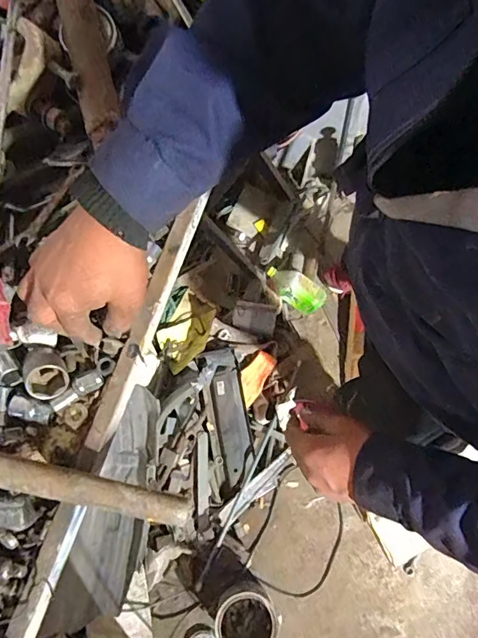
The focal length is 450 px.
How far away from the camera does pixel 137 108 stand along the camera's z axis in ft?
1.172

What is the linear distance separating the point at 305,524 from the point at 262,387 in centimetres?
42.8

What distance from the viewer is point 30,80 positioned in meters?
0.507

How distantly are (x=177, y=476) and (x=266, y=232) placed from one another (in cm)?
85.8

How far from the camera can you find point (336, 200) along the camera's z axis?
1566 mm

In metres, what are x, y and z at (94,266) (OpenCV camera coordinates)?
(-0.119, -0.042, 0.379)

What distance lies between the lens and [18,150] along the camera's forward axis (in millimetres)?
537

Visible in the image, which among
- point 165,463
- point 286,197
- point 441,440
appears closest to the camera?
point 441,440

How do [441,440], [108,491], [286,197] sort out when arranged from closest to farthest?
[108,491]
[441,440]
[286,197]

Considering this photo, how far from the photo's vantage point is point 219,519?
127.3 cm

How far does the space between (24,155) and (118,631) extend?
1.145 meters

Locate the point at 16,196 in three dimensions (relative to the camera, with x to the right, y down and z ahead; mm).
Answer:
(-251, -137, 531)

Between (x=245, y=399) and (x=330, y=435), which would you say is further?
(x=245, y=399)

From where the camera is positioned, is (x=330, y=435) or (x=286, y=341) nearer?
(x=330, y=435)

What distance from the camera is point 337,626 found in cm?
120.1

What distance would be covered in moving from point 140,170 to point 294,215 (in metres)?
1.268

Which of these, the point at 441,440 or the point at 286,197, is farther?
the point at 286,197

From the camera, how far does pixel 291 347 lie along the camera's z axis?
4.853ft

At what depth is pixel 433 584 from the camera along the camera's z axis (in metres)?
1.230

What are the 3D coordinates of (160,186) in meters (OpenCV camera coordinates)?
(-0.061, -0.104, 0.367)

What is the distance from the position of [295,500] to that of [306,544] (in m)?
0.128

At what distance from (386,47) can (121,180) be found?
20.5cm

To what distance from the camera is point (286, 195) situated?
161.6 cm
